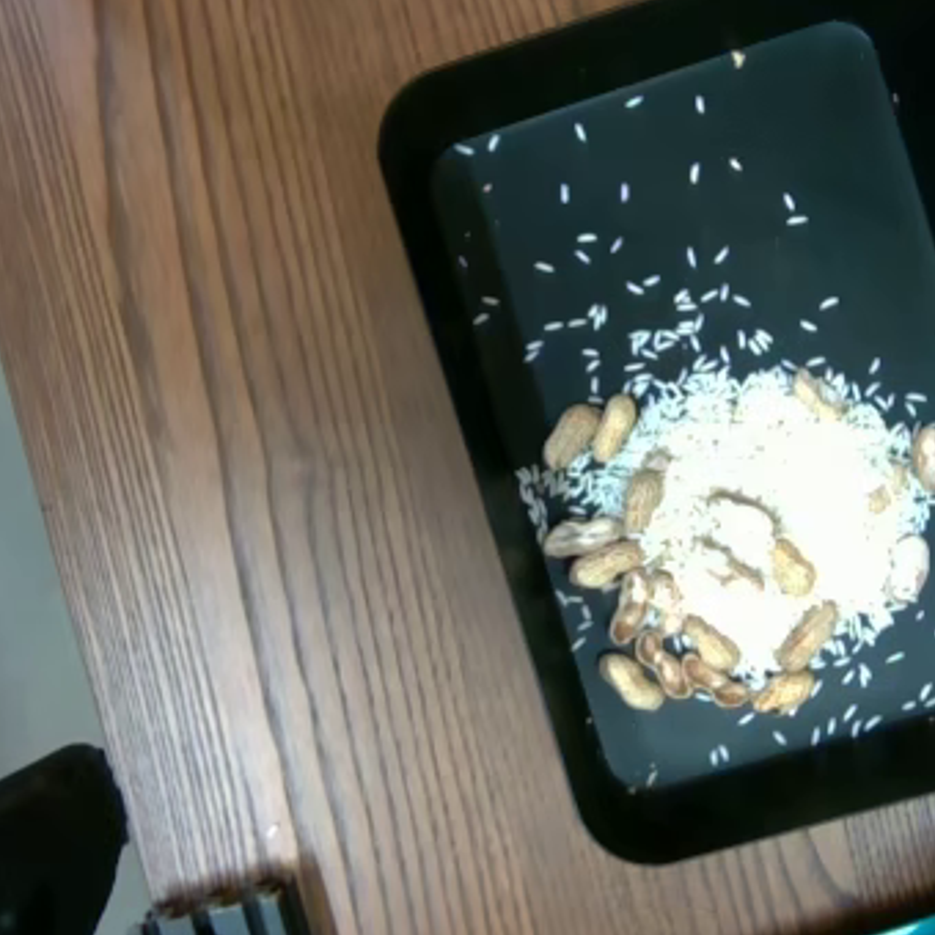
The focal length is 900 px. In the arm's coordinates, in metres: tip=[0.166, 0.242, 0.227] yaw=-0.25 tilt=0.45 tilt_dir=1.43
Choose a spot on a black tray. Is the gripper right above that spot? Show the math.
Black tray: at (859, 83)
Spot straight below the gripper: (575, 569)
Offset right in the image ≈ 0.099 m
Offset up in the image ≈ 0.174 m
Image right, in the arm's axes = (cos(yaw), sin(yaw)) = (cos(-0.25), sin(-0.25)) = (0.969, -0.247)
Image up, in the arm's axes = (-sin(yaw), cos(yaw)) = (0.247, 0.969)
Move = offset right · image right + offset up · image up = 0.099 · (0.969, -0.247) + 0.174 · (0.247, 0.969) = (0.139, 0.144) m
Goal = tip + move = (0.166, 0.242) + (0.139, 0.144) = (0.305, 0.386) m
Distance to move = √(0.139² + 0.144²) = 0.200 m
Lined up (within 0.02 m)? 0.200 ≥ 0.02, so no
